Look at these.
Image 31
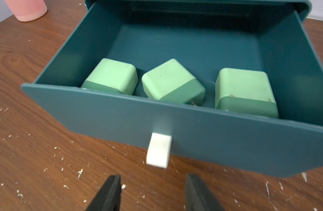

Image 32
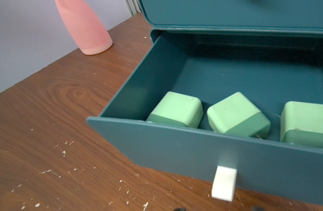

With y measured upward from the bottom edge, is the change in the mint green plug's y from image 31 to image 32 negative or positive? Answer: Negative
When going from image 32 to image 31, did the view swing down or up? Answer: Down
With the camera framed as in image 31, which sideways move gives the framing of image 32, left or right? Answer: Left
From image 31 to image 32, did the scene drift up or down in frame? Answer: Down
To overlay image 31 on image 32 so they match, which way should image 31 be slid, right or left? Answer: Right
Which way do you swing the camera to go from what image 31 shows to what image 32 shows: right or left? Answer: Left
